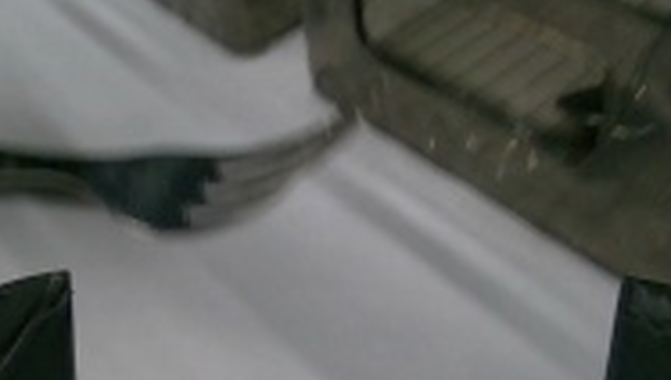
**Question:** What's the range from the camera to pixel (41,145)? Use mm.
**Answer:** 277 millimeters

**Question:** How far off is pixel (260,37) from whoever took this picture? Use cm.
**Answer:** 29.6 centimeters

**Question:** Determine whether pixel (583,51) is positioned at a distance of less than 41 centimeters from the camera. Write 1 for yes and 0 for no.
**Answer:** 1

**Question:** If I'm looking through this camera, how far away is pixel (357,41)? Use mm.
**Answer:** 240 millimeters

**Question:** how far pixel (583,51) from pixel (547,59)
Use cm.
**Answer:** 10.4 centimeters

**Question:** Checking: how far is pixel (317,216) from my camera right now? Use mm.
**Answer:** 237 millimeters

